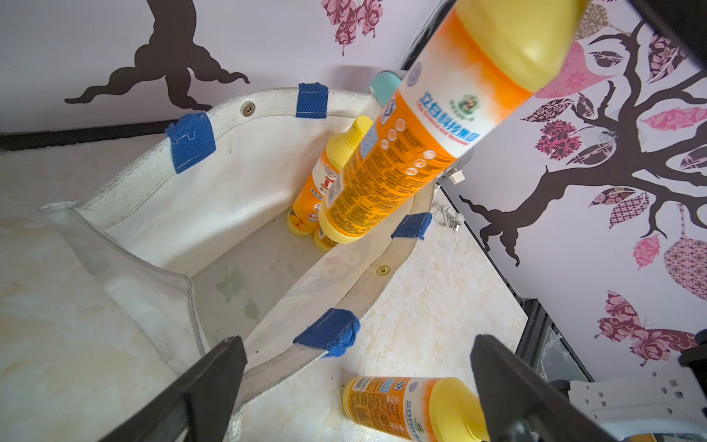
Operator: Okay so which is closer to the fingers, the tall orange plastic dish-soap bottle located at [494, 52] or the orange dish soap bottle located at [303, 218]?
(A) the orange dish soap bottle
(B) the tall orange plastic dish-soap bottle
Robot: B
Operator: Give me the side offset to the bag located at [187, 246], measured from the fingertips.
(A) 19.3 cm to the left
(B) 19.3 cm to the right
Robot: A
Operator: How far forward is the bag, measured from the fingertips along where the gripper points?
(A) 37.7 cm
(B) 17.5 cm
Robot: B
